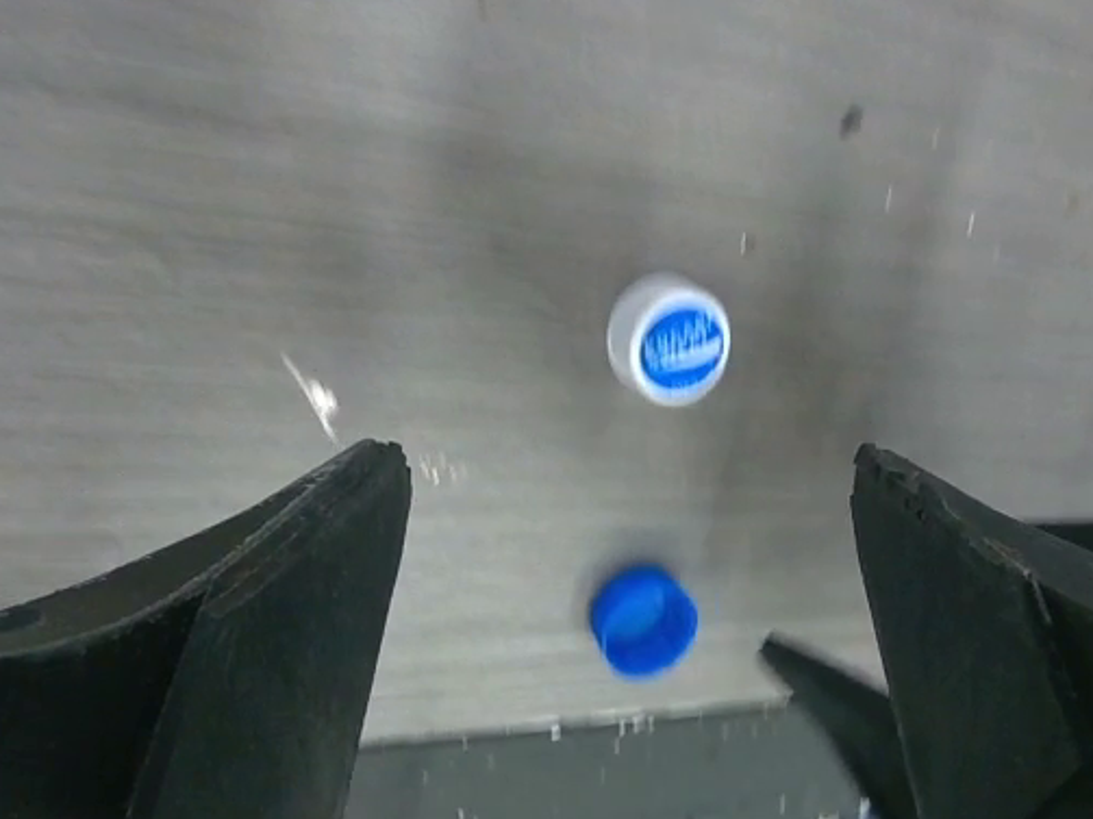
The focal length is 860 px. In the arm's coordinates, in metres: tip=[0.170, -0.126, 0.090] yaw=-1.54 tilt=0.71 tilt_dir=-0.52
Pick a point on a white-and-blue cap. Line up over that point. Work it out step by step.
White-and-blue cap: pixel (668, 339)
Spot straight below the gripper: (503, 349)
Gap right in the image ≈ 0.038 m
Gap up in the image ≈ 0.002 m
Image right, in the arm's axes = (cos(yaw), sin(yaw)) = (cos(-1.54), sin(-1.54)) = (0.031, -1.000)
Image up, in the arm's axes = (-sin(yaw), cos(yaw)) = (1.000, 0.031)
Move = gap right × image right + gap up × image up = 0.038 × (0.031, -1.000) + 0.002 × (1.000, 0.031) = (0.003, -0.038) m
Goal = tip + move = (0.170, -0.126) + (0.003, -0.038) = (0.173, -0.164) m
Length of the move = √(0.003² + (-0.038)²) = 0.038 m
Lined up already (within 0.02 m)? 0.038 ≥ 0.02, so no
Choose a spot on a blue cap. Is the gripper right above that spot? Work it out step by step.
Blue cap: pixel (642, 618)
Spot straight below the gripper: (503, 349)
Gap right in the image ≈ 0.036 m
Gap up in the image ≈ -0.087 m
Image right, in the arm's axes = (cos(yaw), sin(yaw)) = (cos(-1.54), sin(-1.54)) = (0.031, -1.000)
Image up, in the arm's axes = (-sin(yaw), cos(yaw)) = (1.000, 0.031)
Move = gap right × image right + gap up × image up = 0.036 × (0.031, -1.000) + (-0.087) × (1.000, 0.031) = (-0.086, -0.039) m
Goal = tip + move = (0.170, -0.126) + (-0.086, -0.039) = (0.084, -0.165) m
Length of the move = √((-0.086)² + (-0.039)²) = 0.094 m
Lined up (within 0.02 m)? 0.094 ≥ 0.02, so no
